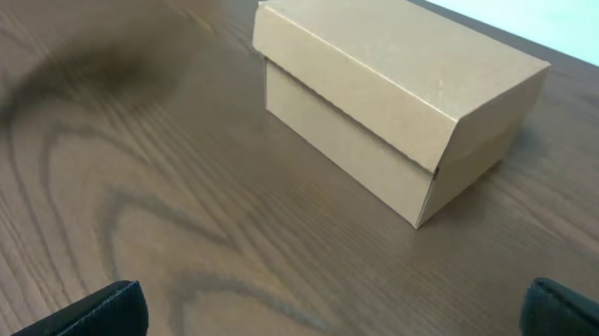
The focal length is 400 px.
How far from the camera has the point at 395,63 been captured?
10.31 inches

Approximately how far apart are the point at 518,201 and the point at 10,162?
414 mm

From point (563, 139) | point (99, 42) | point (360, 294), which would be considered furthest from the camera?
point (99, 42)

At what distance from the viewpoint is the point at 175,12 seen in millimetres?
554

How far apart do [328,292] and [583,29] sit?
512 mm

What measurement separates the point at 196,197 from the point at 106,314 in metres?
0.228

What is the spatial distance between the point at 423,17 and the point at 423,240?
0.187m

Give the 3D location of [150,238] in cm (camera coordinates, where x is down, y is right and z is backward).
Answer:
(4.8, -10.2, -28.2)

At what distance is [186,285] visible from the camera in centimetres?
25.6

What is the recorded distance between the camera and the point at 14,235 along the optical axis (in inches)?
11.07

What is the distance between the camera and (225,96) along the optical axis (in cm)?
41.1

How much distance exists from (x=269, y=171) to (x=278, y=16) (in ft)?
0.404

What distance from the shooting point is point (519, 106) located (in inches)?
11.02

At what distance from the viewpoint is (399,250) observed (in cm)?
27.8

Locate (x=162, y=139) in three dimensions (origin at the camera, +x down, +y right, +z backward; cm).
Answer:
(-2.5, -12.0, -35.9)

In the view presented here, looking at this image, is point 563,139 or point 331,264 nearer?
point 331,264

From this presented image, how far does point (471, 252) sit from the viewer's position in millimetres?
279

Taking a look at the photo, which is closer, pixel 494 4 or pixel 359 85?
pixel 359 85

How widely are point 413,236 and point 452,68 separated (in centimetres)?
12.4

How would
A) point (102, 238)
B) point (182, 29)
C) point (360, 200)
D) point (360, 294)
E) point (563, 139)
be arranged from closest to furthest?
1. point (360, 294)
2. point (102, 238)
3. point (360, 200)
4. point (563, 139)
5. point (182, 29)

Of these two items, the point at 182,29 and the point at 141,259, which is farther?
the point at 182,29

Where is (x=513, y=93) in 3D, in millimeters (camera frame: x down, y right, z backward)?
(-51, 146, -258)

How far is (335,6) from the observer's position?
32.8 centimetres
